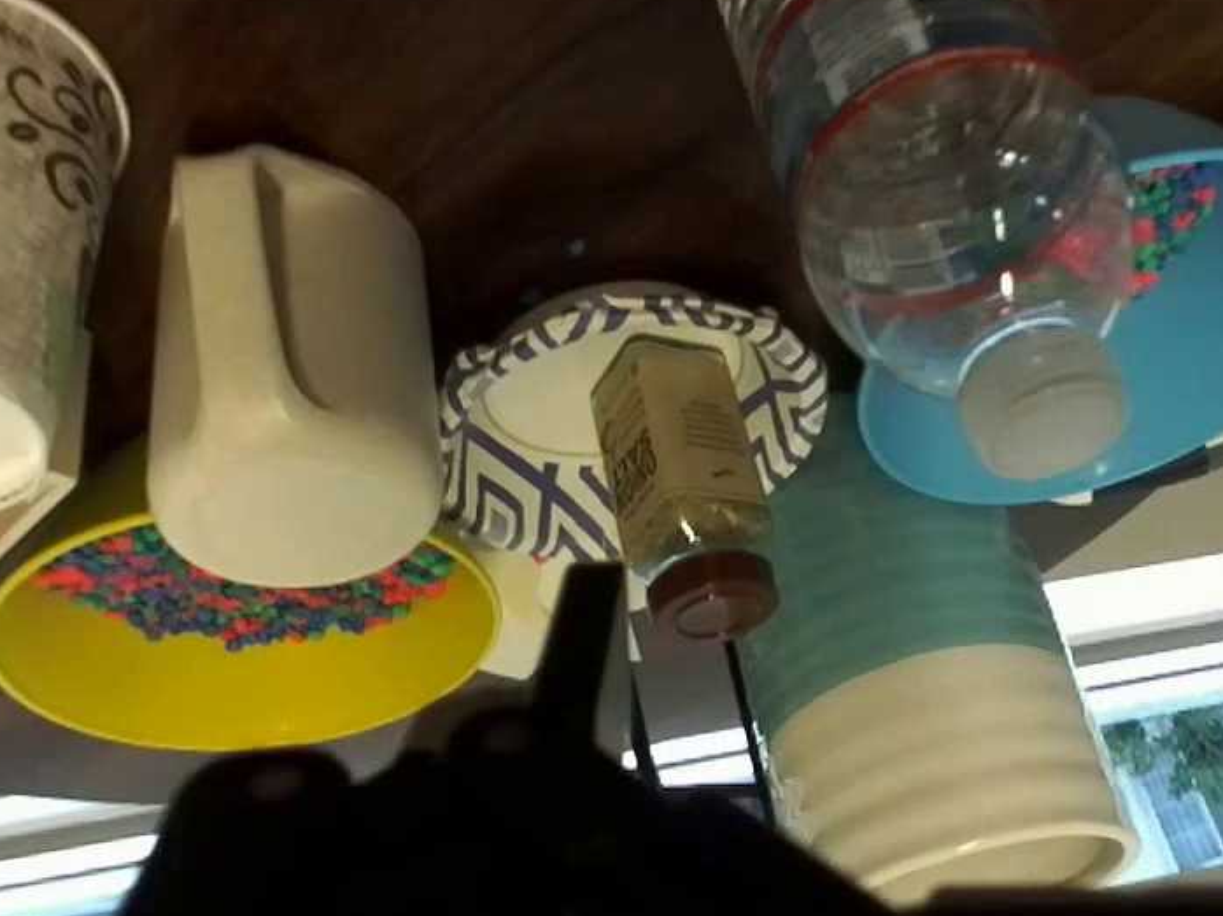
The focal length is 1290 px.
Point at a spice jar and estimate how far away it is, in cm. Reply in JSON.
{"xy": [687, 479], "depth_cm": 41.5}
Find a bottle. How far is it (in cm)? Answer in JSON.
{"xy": [931, 139], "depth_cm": 24.7}
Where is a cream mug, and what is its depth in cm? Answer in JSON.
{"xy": [289, 366], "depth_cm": 34.5}
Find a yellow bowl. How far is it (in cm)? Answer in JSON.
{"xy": [237, 662], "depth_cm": 53.5}
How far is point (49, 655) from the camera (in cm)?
48.1
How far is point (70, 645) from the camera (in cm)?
48.8
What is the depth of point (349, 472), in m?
0.350
